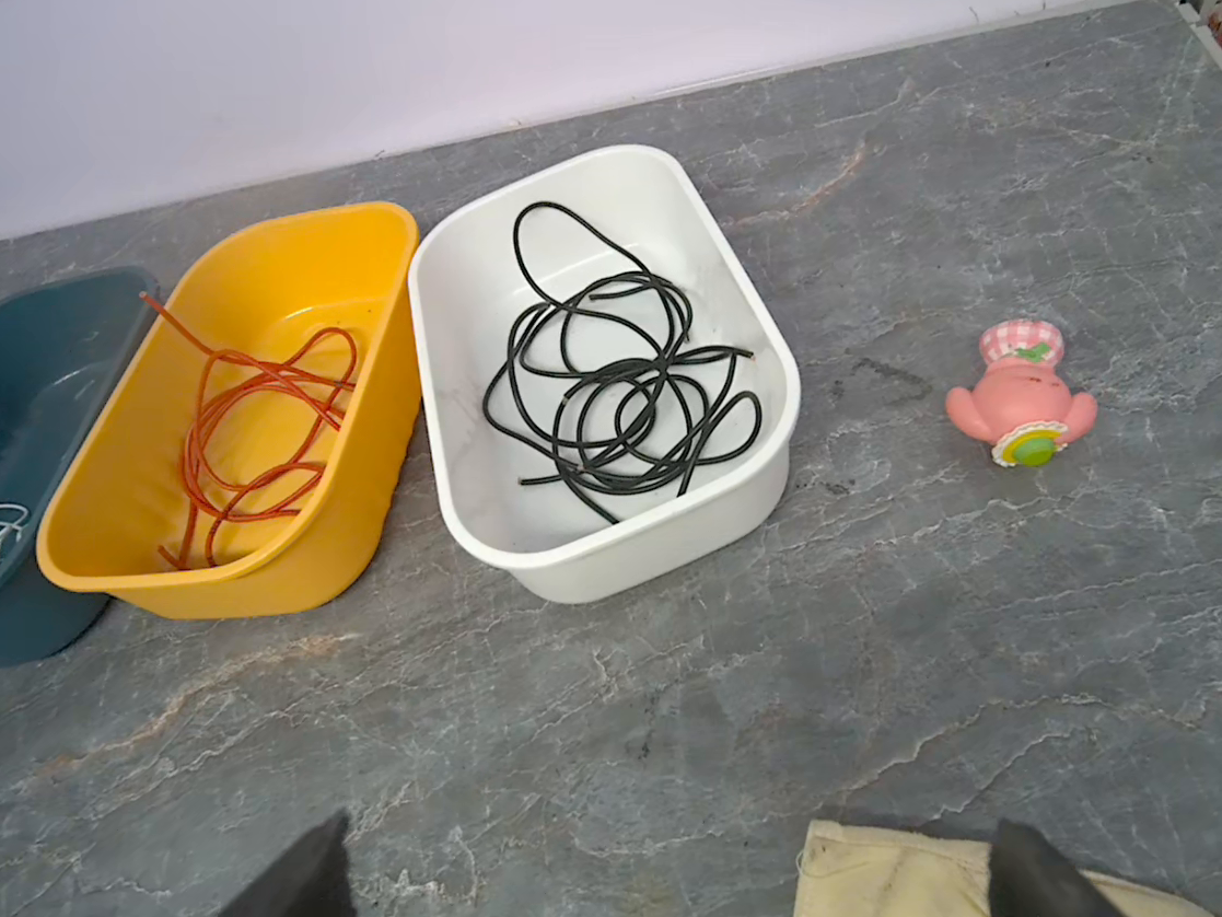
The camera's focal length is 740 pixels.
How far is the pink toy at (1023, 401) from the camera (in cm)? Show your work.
Physical size ≈ 5.9 cm
Opposite edges: (980, 341), (1059, 449)
Size in pixels = √((1059 − 980)² + (449 − 341)²) = 134 px
Distance from the camera = focal length × physical size / size in pixels = 740 × 5.9 / 134 = 32.6 cm
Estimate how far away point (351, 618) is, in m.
0.372
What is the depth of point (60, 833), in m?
0.345
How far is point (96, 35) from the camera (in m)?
0.593
